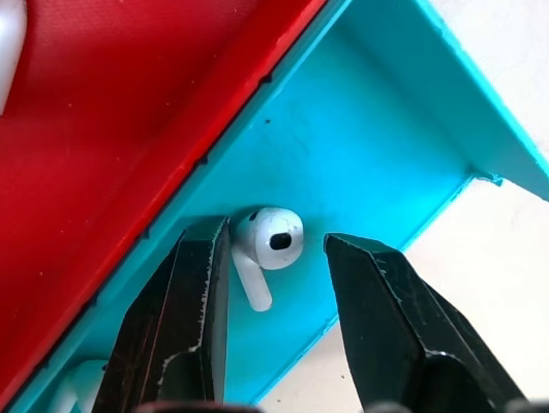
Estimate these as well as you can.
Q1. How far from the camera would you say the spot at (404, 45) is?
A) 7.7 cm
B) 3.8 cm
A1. A

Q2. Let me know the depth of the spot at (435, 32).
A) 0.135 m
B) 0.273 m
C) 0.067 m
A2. C

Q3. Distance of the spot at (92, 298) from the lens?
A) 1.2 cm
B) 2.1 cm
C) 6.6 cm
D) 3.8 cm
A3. C

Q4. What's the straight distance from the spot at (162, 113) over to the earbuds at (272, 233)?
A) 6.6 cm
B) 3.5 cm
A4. B

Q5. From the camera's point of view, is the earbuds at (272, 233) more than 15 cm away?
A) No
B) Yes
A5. A

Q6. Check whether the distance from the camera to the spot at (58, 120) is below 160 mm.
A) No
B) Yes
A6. B

